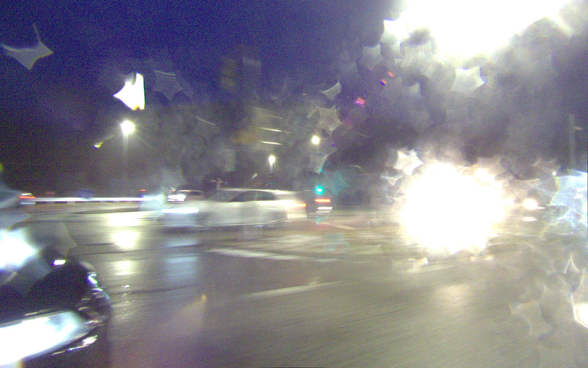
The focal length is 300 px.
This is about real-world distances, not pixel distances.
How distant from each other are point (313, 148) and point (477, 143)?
1248 inches

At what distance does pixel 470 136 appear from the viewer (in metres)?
10.4

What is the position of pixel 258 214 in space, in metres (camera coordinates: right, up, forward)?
(-1.33, -0.95, 10.59)

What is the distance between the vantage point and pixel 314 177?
4181cm

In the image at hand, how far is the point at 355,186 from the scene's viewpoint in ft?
75.7

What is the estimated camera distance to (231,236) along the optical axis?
26.7 feet

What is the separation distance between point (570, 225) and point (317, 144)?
31265 millimetres

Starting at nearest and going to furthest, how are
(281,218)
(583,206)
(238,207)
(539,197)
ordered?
1. (238,207)
2. (281,218)
3. (539,197)
4. (583,206)

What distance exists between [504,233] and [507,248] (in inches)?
80.0

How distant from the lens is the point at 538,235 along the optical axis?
30.5ft

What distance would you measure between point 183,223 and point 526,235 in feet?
34.7

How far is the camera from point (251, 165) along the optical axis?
7.91m

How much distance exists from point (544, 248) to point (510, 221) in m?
5.94

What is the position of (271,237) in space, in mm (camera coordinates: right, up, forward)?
(-673, -1315, 8047)

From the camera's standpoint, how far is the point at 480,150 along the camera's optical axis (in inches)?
406

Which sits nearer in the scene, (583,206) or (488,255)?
(488,255)

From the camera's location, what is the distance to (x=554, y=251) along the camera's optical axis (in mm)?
7893

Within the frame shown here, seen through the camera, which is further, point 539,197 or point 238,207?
point 539,197

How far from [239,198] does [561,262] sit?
862 cm

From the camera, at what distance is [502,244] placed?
27.0ft

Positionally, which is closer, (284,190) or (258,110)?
(258,110)

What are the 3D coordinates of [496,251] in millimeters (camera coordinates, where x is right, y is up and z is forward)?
(5083, -1582, 7660)

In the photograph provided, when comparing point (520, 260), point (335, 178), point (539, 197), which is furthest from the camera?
point (335, 178)
